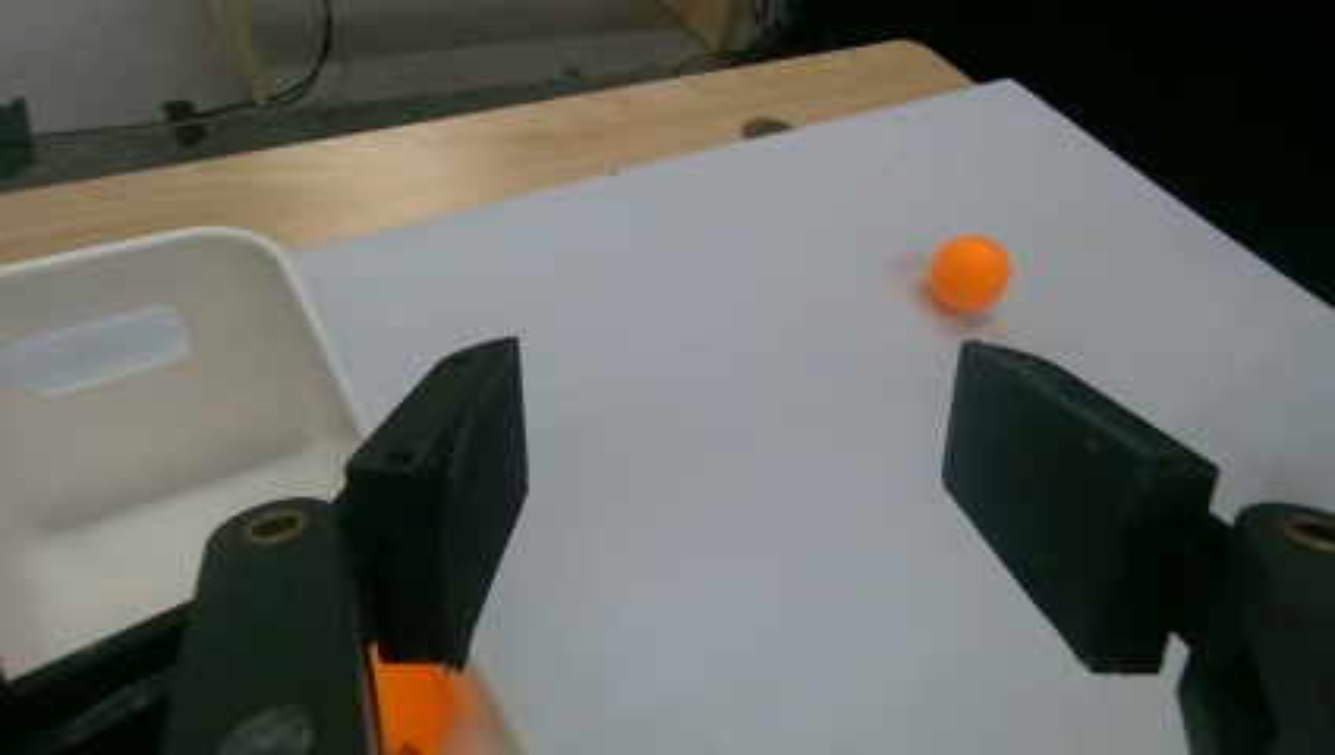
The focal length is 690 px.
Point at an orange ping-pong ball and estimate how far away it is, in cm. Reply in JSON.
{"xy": [971, 262], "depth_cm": 35.4}
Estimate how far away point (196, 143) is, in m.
1.371
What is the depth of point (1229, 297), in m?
0.444
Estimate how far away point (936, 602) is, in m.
0.270
